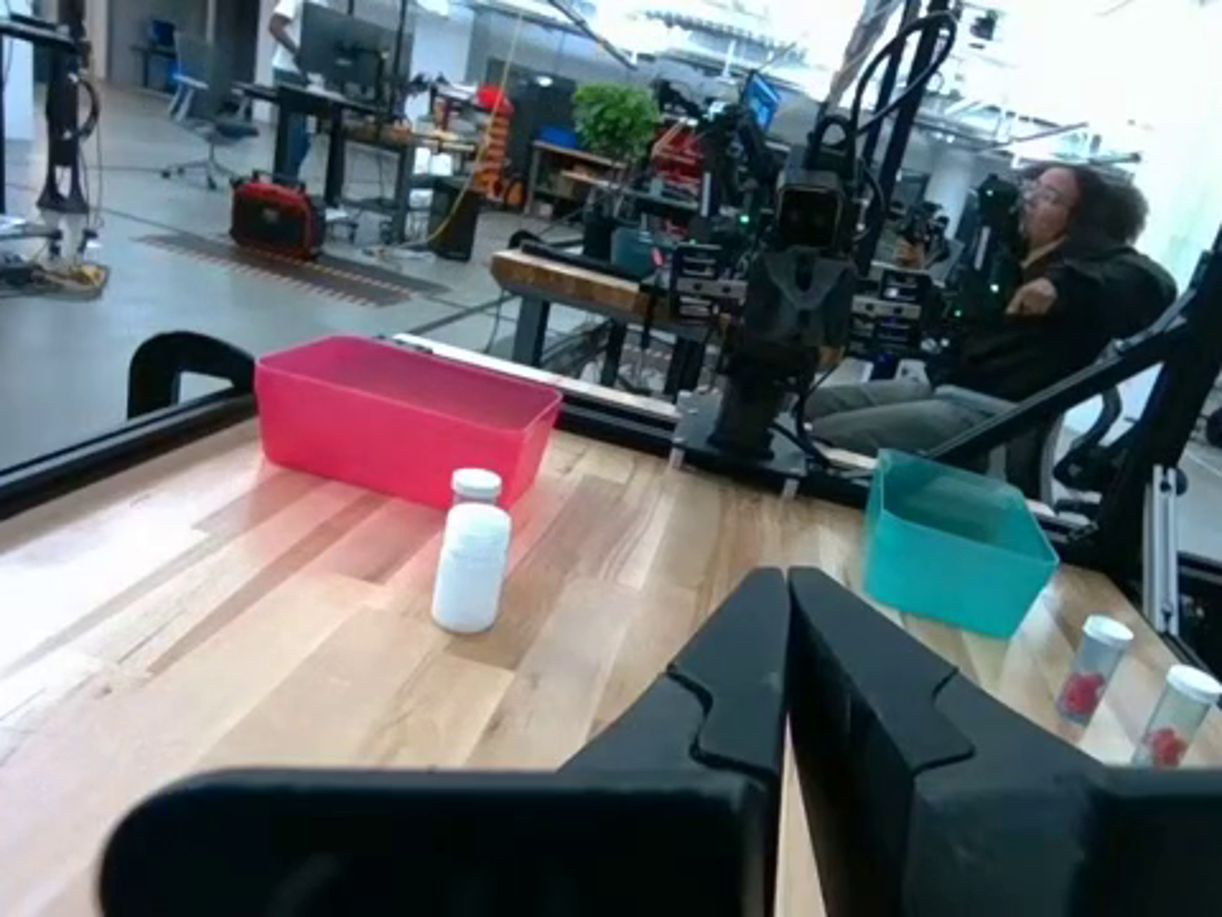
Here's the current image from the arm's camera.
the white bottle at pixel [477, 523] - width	3.2 centimeters
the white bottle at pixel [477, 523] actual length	6.8 centimeters
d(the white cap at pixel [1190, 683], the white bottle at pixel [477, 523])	39.4 centimeters
